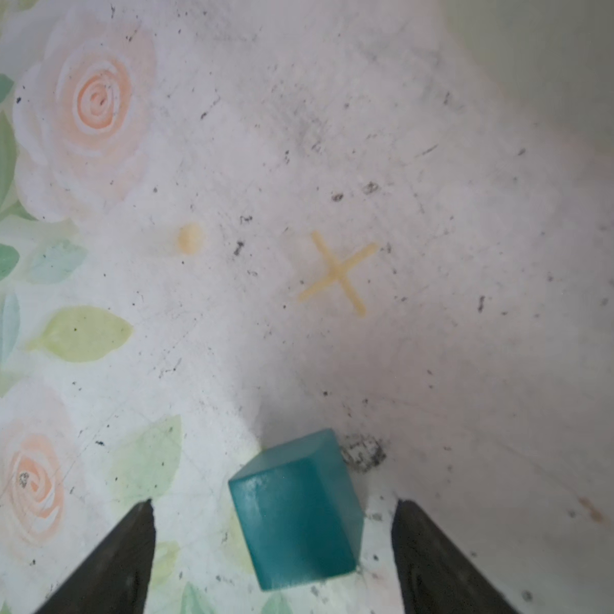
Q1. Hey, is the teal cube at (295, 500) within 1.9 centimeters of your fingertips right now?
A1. Yes.

